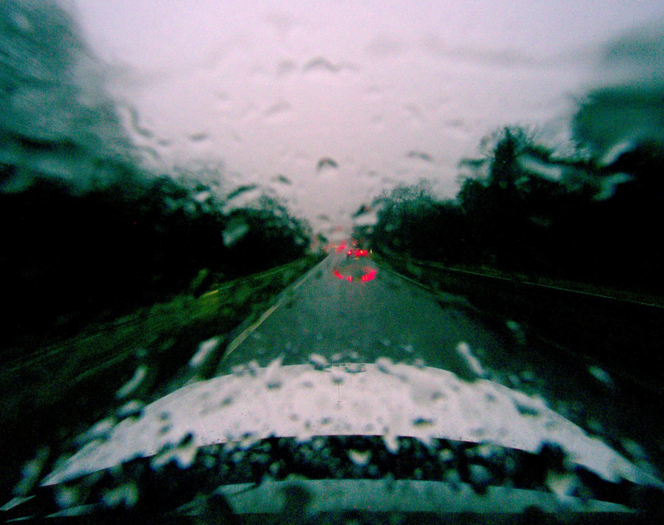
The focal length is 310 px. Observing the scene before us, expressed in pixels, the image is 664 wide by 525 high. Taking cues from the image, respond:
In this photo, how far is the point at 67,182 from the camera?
12.3 m

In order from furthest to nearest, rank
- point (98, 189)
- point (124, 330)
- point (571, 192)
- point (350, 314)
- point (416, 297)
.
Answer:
point (571, 192) → point (98, 189) → point (416, 297) → point (350, 314) → point (124, 330)

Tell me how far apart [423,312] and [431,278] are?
6995mm

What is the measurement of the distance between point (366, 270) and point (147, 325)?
77.5 ft

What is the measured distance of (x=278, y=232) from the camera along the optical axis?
40.5 m

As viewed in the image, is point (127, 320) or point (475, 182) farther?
point (475, 182)

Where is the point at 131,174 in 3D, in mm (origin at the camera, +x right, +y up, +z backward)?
(-7539, 3255, -11675)

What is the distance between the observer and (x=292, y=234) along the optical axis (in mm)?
50357

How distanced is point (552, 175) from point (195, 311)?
19753 mm

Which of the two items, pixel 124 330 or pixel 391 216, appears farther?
pixel 391 216

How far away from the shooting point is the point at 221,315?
22.5 feet

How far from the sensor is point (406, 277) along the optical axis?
51.3ft

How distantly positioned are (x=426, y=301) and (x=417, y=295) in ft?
3.72

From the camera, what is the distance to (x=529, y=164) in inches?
705

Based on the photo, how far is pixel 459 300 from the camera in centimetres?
905

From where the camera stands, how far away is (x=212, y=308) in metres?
8.14

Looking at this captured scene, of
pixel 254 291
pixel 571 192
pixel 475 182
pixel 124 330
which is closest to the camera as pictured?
pixel 124 330

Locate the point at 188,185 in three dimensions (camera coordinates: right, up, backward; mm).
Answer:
(-10054, 5359, -21874)

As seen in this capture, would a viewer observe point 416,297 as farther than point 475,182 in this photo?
No

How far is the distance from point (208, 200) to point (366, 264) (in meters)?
14.7

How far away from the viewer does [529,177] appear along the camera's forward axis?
17752mm

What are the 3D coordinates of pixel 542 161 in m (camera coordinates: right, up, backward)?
(12.26, 5.77, -17.79)

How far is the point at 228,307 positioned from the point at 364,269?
21.9 meters
